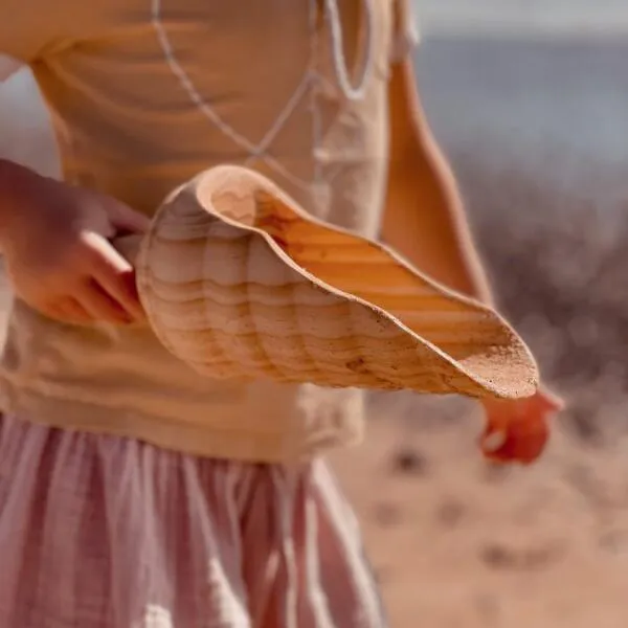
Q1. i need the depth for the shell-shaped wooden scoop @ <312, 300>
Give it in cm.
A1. About 80.0 centimeters.

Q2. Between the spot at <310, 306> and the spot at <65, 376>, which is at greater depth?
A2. The spot at <65, 376> is the farther one.

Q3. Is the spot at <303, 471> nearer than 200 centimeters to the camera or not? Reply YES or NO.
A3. YES

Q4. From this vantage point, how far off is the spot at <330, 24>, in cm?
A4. About 96.3 centimeters from the camera.

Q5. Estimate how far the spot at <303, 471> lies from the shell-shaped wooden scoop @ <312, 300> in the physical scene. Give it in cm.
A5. Around 24.0 centimeters.

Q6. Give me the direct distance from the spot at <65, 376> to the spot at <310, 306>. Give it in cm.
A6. Estimated: 20.2 centimeters.

